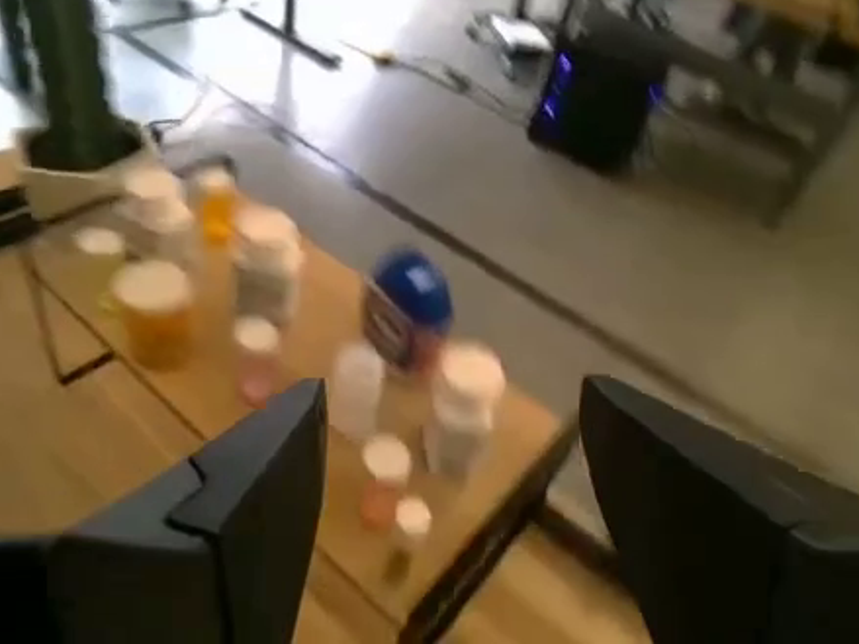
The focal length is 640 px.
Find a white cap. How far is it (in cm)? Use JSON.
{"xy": [384, 451], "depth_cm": 36.0}
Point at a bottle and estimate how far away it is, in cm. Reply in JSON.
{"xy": [466, 392], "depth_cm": 37.5}
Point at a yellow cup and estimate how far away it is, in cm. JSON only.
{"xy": [149, 282], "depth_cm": 42.1}
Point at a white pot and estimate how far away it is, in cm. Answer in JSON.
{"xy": [59, 190], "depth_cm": 61.2}
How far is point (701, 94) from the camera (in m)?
3.559
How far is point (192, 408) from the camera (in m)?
0.432
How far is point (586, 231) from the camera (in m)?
2.531
